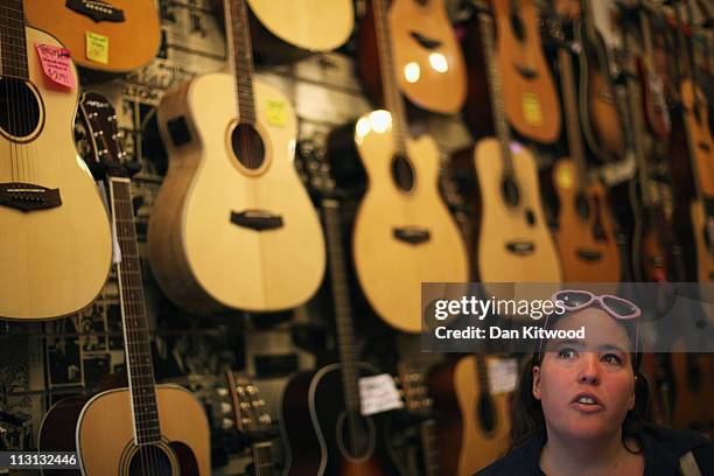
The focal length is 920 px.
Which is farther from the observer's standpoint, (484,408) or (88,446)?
(484,408)

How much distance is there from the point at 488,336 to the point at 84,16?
1230mm

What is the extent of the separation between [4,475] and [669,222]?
1.98 meters

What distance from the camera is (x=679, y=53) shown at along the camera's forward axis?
8.96 ft

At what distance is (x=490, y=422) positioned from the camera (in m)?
2.52

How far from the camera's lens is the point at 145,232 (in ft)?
7.17

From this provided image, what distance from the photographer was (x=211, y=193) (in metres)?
2.06

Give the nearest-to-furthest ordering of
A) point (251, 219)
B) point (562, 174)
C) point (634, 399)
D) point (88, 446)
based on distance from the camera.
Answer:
1. point (634, 399)
2. point (88, 446)
3. point (251, 219)
4. point (562, 174)

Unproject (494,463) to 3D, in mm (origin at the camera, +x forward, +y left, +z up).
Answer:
(1382, -205, -338)

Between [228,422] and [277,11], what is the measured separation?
1.05m

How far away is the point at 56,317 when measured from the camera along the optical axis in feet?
5.60

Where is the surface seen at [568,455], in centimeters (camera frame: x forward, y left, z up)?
(122, -28, -29)

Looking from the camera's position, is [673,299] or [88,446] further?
[88,446]

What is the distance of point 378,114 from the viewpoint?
2.56 m

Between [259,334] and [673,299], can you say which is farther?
[259,334]

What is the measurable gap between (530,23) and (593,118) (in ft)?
1.42

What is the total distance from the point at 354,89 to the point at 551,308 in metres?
1.67

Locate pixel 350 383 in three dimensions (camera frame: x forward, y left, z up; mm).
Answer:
(2242, 16, -353)

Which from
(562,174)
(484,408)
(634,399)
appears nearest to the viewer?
(634,399)

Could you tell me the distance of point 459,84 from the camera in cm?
293

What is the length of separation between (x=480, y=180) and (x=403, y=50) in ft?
1.47

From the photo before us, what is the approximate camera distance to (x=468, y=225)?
2730 mm

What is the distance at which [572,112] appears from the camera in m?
3.41
